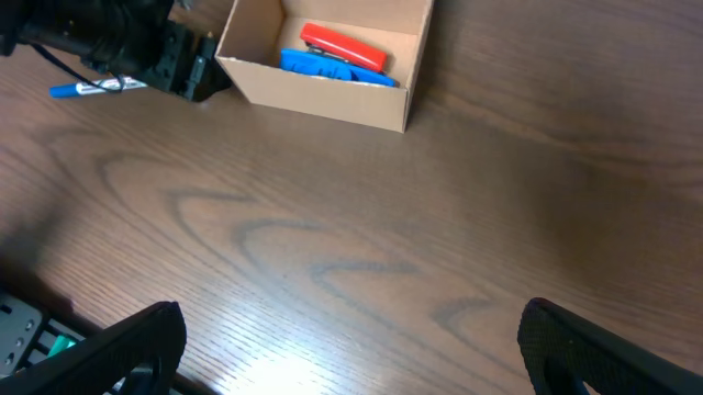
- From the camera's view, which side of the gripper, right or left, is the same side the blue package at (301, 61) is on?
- Left
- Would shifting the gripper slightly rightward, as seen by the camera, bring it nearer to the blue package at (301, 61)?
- No
